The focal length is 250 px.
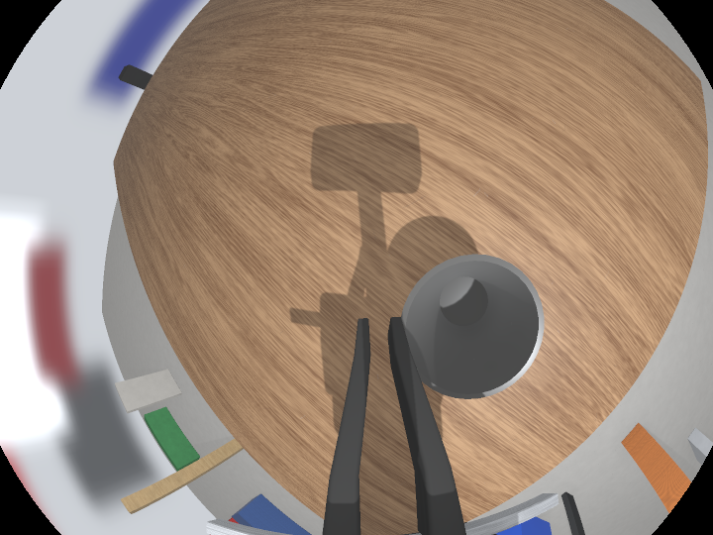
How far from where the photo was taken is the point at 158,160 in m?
0.460

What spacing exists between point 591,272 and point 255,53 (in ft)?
2.037

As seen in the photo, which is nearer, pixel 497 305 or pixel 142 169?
pixel 497 305

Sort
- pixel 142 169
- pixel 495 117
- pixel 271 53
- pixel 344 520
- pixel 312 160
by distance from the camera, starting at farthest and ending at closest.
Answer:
1. pixel 142 169
2. pixel 271 53
3. pixel 312 160
4. pixel 495 117
5. pixel 344 520

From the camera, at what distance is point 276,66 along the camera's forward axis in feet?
0.998

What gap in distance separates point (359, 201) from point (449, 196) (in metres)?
0.089

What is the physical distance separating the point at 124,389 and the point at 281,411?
86.72 inches

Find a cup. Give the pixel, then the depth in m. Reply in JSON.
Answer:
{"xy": [473, 326], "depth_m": 0.195}

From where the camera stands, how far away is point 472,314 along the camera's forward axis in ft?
0.663

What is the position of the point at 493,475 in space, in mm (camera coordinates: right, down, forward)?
(159, 240, 183)

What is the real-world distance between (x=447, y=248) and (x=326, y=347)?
16.3 centimetres

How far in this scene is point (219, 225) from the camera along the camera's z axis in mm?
334

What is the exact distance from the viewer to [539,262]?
0.596ft

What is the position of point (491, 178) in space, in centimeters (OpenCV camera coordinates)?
(12.6, -8.3, 19.8)

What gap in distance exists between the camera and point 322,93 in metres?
0.268

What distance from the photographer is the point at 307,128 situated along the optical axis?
0.901ft

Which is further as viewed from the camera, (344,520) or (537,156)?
(537,156)

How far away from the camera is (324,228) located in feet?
0.863
